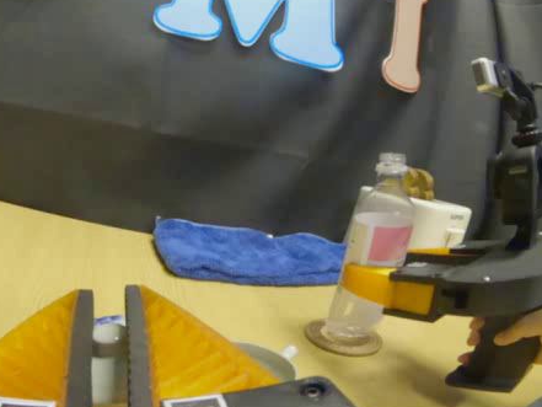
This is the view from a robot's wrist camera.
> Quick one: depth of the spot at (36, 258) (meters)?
0.399 meters
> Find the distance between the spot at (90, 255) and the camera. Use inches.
18.8 inches
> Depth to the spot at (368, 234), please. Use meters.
0.348 meters
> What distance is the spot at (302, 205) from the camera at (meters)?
0.806 meters
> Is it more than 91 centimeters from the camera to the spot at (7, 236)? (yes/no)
no
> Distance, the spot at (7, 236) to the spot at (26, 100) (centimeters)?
27.7 centimeters
